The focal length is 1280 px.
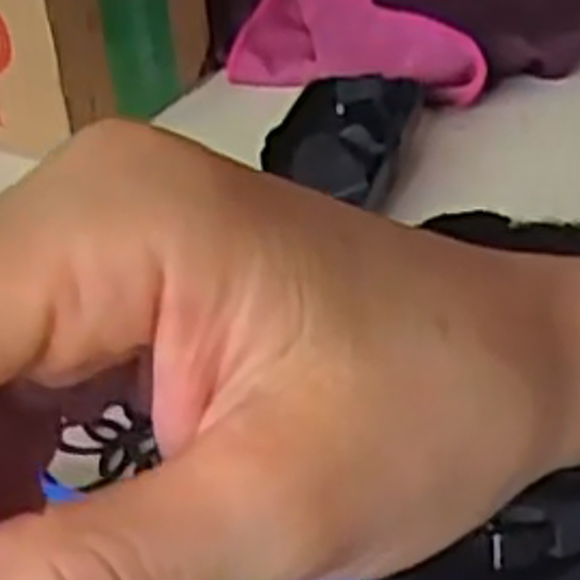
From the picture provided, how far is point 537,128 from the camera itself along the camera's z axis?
55.7 centimetres

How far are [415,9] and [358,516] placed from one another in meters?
0.446

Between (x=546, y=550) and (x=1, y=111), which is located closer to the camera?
(x=546, y=550)

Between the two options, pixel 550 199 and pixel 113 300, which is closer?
pixel 113 300

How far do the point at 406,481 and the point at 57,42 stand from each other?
42.0cm

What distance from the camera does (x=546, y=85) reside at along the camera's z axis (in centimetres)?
58.5

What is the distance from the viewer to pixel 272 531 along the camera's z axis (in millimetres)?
158

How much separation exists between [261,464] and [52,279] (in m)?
0.035

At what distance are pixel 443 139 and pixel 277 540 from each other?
417mm

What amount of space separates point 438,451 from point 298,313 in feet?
0.090

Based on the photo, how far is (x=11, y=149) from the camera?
1.970 ft

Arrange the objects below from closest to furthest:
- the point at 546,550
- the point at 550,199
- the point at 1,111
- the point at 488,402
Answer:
the point at 488,402, the point at 546,550, the point at 550,199, the point at 1,111

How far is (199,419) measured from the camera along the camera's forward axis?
0.551 ft

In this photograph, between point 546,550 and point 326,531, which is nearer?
point 326,531

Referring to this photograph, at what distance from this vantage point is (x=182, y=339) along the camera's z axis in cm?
16.1

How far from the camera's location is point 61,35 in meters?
0.551

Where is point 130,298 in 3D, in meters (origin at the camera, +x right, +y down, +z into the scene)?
(-0.020, 0.001, 0.158)

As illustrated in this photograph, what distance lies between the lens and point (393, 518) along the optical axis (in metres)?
0.168

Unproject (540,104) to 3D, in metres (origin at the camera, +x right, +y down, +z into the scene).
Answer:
(0.110, -0.081, 0.574)

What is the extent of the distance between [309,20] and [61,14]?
0.144 metres

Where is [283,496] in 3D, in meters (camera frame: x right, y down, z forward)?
(-0.001, 0.026, 0.159)

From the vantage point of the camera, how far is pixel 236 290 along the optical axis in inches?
6.37

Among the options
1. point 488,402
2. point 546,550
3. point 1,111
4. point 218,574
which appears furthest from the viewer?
point 1,111
